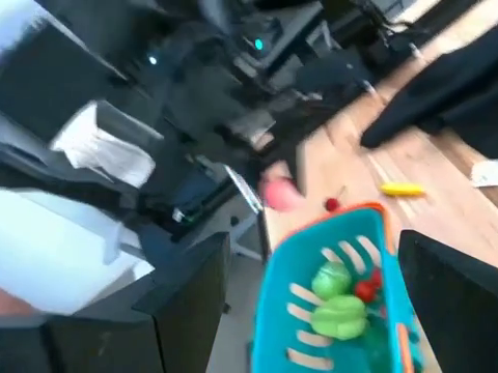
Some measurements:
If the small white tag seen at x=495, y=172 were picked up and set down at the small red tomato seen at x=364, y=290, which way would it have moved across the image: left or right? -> left
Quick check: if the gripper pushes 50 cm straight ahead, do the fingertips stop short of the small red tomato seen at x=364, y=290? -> No
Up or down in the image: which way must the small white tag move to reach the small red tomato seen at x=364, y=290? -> down
